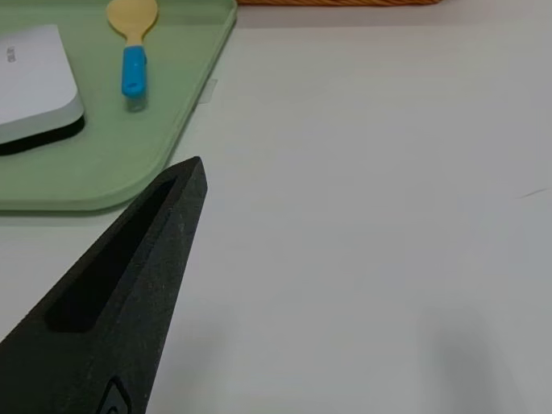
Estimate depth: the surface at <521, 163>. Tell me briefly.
0.273 m or so.
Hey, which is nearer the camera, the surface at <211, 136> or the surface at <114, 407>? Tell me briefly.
It looks like the surface at <114, 407> is nearer.
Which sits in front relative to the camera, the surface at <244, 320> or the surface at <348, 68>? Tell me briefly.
The surface at <244, 320> sits closer.
